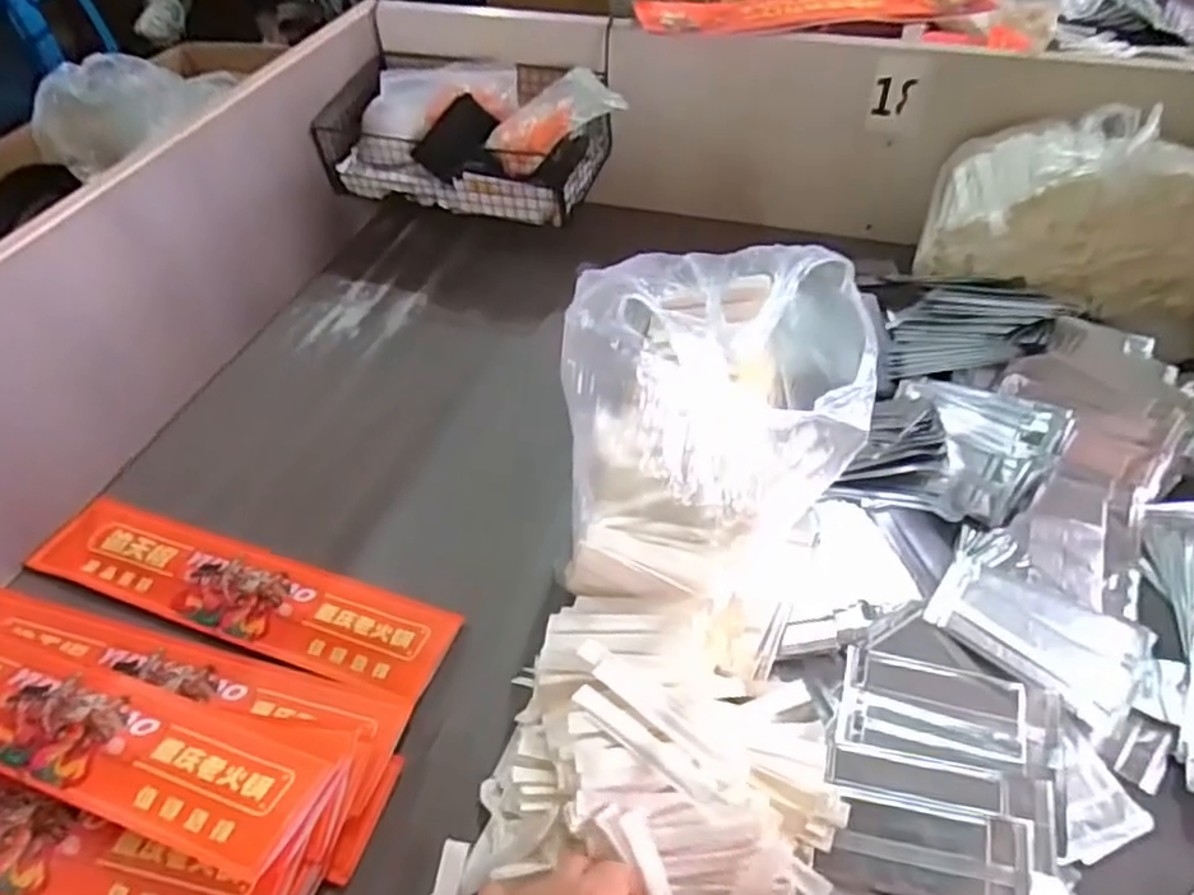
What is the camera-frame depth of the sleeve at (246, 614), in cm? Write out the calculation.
Edge pixels: (56, 533), (441, 663)
Physical size parallel to the image plane ≈ 29.6 cm
Apparent size = √((441 − 56)² + (663 − 533)²) = 406 px
Focal length ≈ 800 px
Distance = focal length × physical size ÷ apparent size = 800 × 29.6 ÷ 406 = 58.3 cm
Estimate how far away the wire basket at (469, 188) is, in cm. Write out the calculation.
Edge pixels: (321, 113), (610, 156)
Physical size parallel to the image plane ≈ 30.3 cm
Apparent size = √((610 − 321)² + (156 − 113)²) = 292 px
Distance = focal length × physical size ÷ apparent size = 800 × 30.3 ÷ 292 = 83.0 cm
